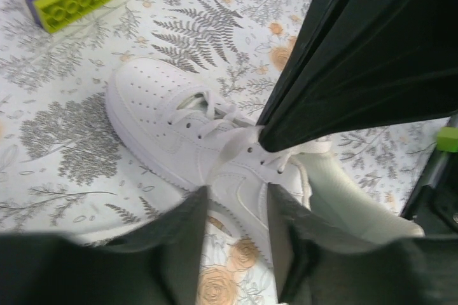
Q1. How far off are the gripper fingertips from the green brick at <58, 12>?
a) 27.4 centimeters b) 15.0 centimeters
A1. a)

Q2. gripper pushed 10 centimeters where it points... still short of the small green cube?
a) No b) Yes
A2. b)

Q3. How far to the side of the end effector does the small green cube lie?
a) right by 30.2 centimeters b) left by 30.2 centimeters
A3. a)

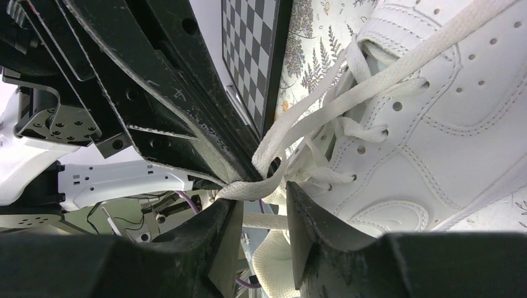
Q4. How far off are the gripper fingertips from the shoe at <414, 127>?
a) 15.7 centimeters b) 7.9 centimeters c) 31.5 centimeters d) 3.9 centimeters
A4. b)

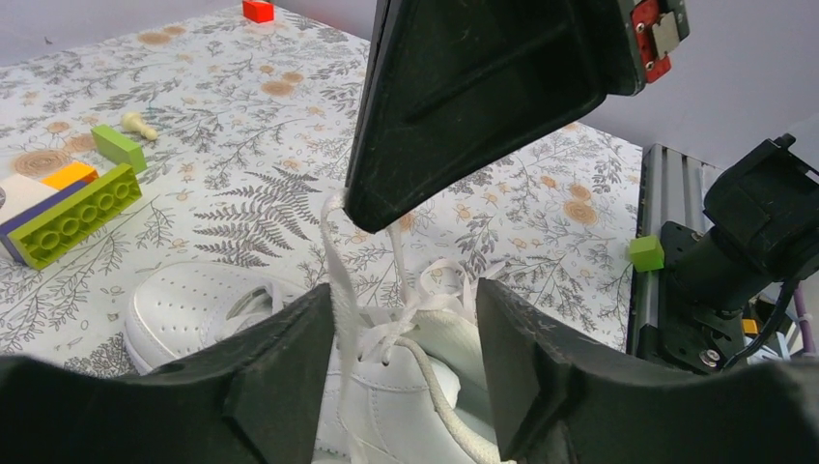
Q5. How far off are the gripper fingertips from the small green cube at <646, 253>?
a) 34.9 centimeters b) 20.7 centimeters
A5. a)

